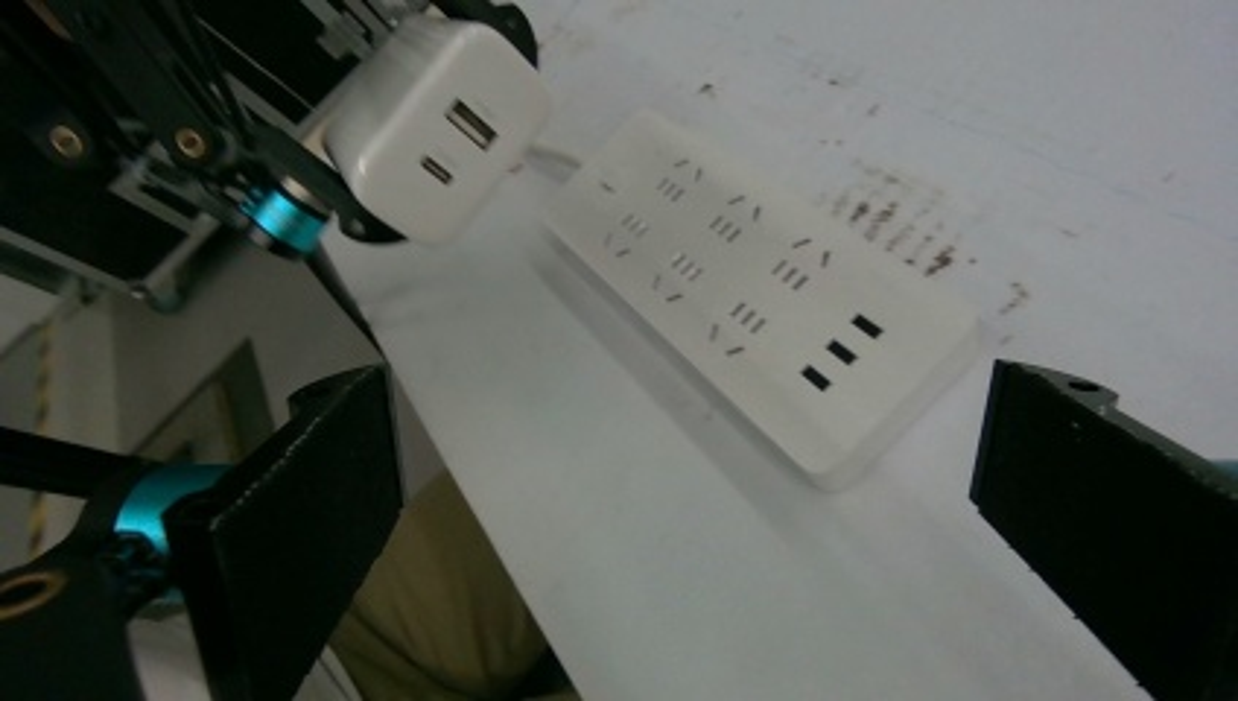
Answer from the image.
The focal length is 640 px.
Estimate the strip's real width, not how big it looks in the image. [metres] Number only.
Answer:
0.085
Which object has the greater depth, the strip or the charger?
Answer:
strip
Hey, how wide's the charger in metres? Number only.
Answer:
0.047
